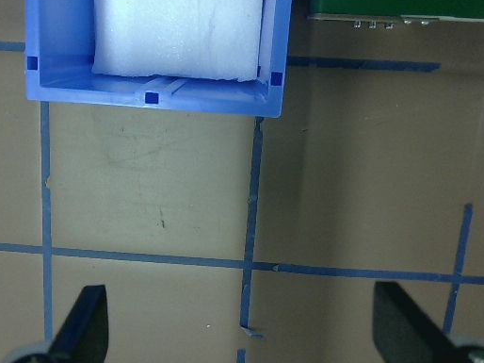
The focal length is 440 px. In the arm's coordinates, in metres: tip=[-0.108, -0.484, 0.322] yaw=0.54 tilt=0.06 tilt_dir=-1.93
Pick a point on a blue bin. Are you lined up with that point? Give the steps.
Blue bin: pixel (59, 7)
Spot straight below the gripper: (230, 145)
Gap right in the image ≈ -0.143 m
Gap up in the image ≈ 0.137 m
Image right, in the arm's axes = (cos(yaw), sin(yaw)) = (cos(0.54), sin(0.54)) = (0.858, 0.514)
Image up, in the arm's axes = (-sin(yaw), cos(yaw)) = (-0.514, 0.858)
Move = gap right · image right + gap up · image up = -0.143 · (0.858, 0.514) + 0.137 · (-0.514, 0.858) = (-0.193, 0.044) m
Target = tip + move = (-0.108, -0.484) + (-0.193, 0.044) = (-0.301, -0.440) m
Length of the move = √((-0.193)² + 0.044²) = 0.198 m
Lined up (within 0.02 m)? 0.198 ≥ 0.02, so no
